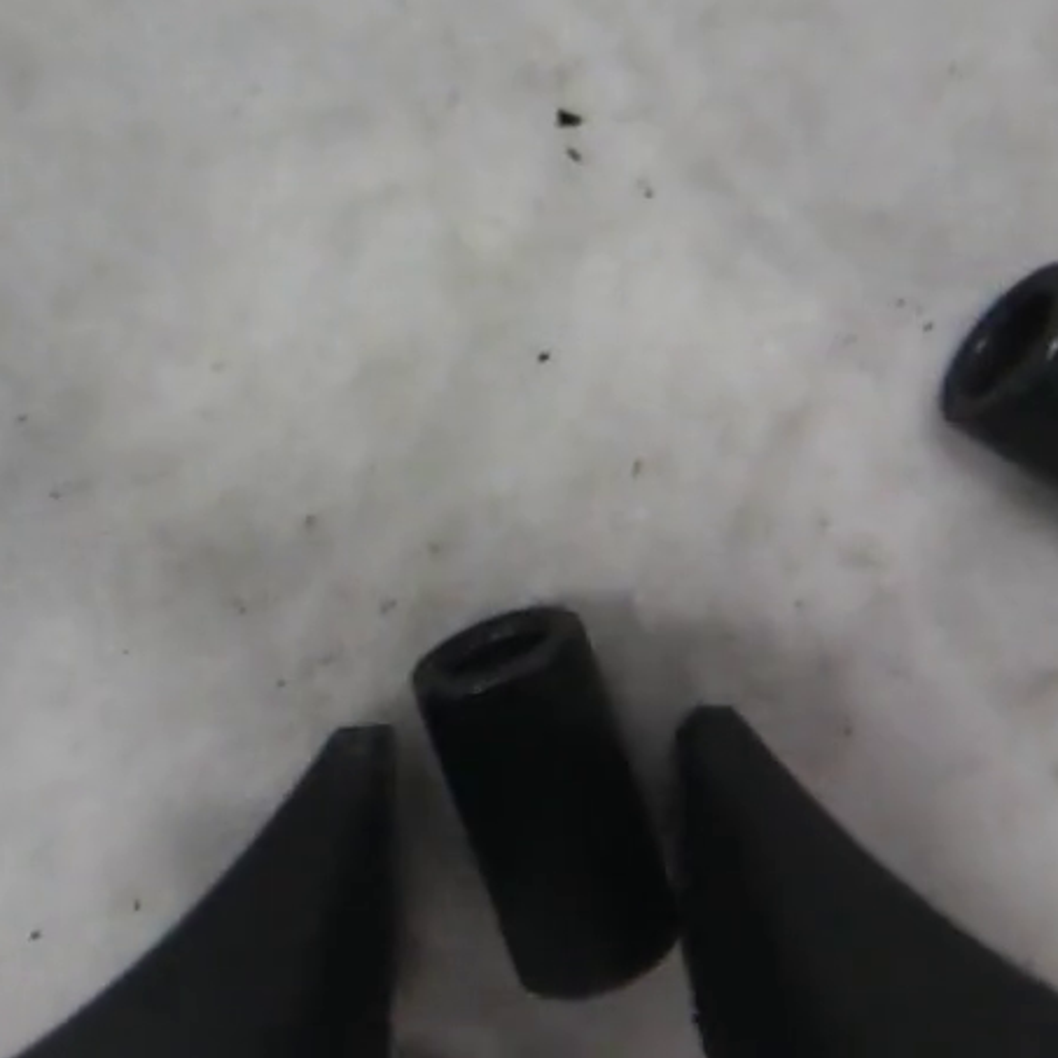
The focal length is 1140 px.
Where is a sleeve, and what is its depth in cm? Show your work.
Position in the image: (540, 839)
Opposite edges: (485, 623), (619, 987)
Size in the image = √((619 − 485)² + (987 − 623)²) = 388 px
True size ≈ 3.7 cm
Depth = focal length × true size / size in the image = 1140 × 3.7 / 388 = 10.9 cm
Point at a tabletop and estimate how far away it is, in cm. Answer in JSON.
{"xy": [122, 293], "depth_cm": 11.6}
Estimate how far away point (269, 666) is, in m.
0.123
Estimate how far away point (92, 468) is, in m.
0.120
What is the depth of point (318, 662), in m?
0.123
